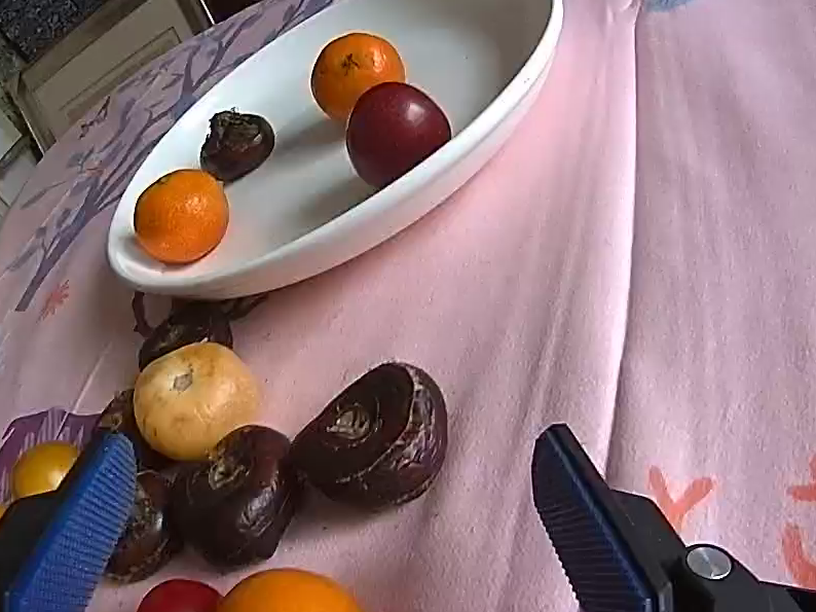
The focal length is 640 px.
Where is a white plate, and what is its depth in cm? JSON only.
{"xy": [472, 30], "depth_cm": 32.0}
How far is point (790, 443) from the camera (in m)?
0.109
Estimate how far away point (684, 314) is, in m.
0.149
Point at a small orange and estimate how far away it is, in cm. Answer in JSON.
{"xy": [180, 215], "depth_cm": 28.2}
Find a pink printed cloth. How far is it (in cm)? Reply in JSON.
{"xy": [814, 224], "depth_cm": 13.7}
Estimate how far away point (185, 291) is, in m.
0.236
